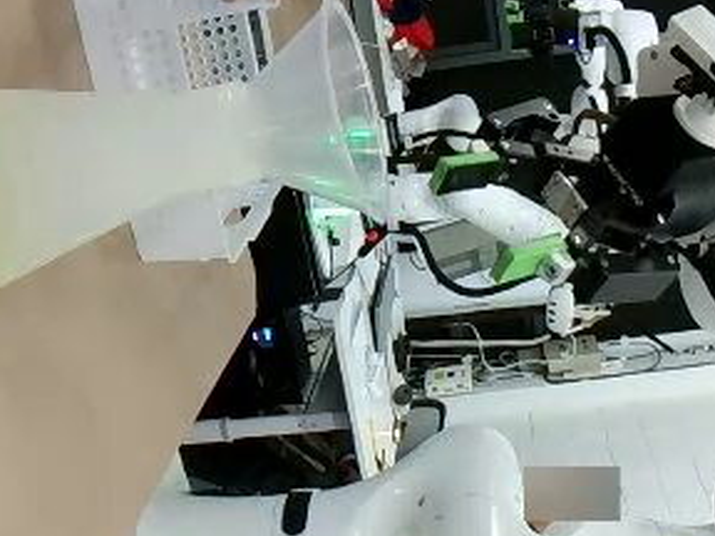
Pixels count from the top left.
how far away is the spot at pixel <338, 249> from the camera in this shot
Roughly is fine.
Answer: approximately 202 centimeters
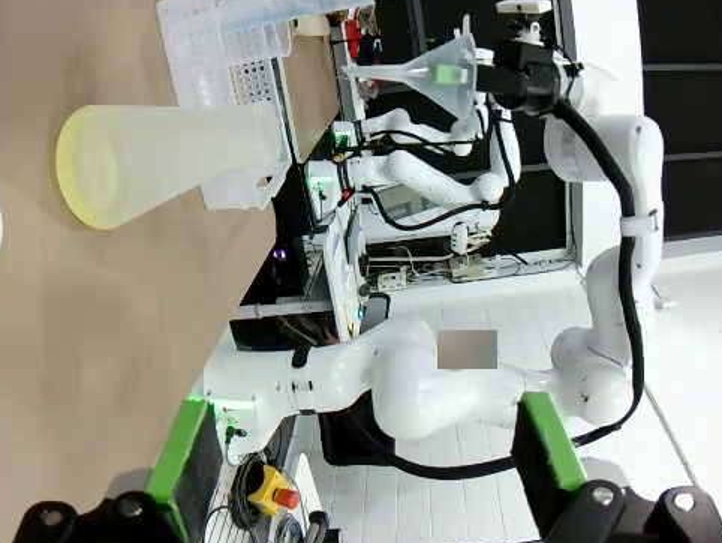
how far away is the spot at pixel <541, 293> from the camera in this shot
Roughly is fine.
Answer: approximately 456 centimeters
